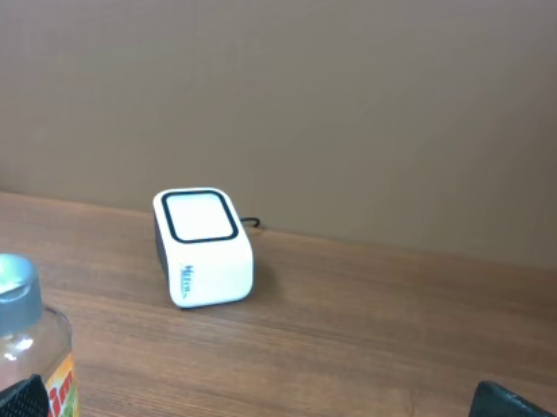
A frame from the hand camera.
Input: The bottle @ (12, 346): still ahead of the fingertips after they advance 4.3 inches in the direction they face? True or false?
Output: False
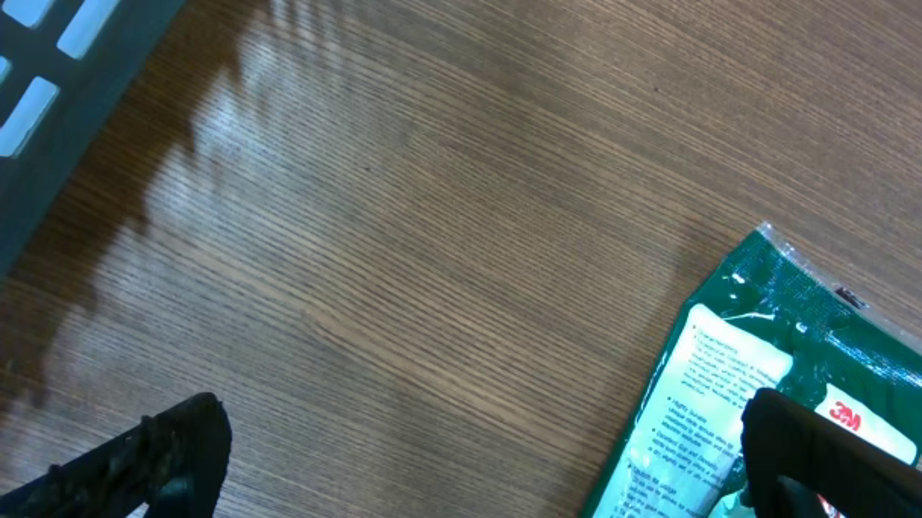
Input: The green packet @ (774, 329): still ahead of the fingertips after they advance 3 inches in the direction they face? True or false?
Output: True
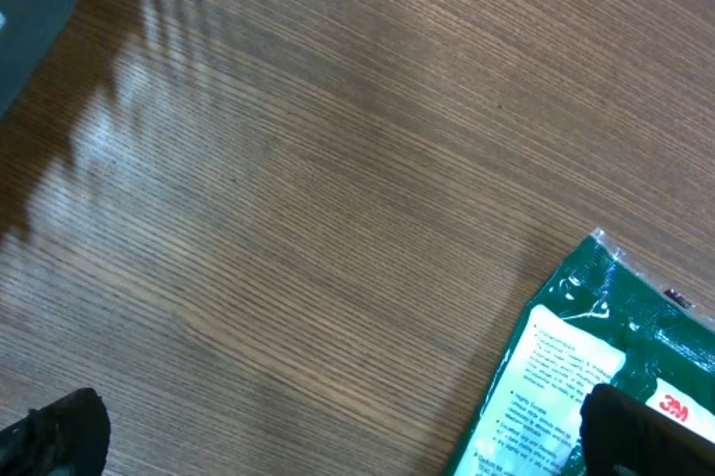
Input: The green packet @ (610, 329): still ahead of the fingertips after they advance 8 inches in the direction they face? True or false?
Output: False
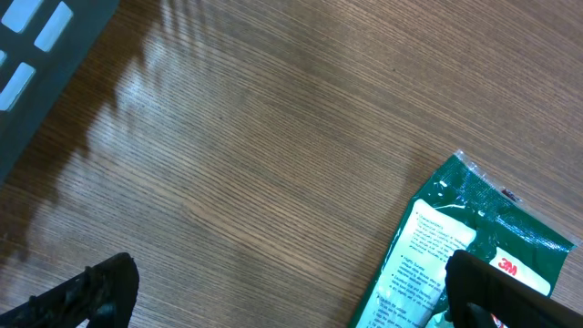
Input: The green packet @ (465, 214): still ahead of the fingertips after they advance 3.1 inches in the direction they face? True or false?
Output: True
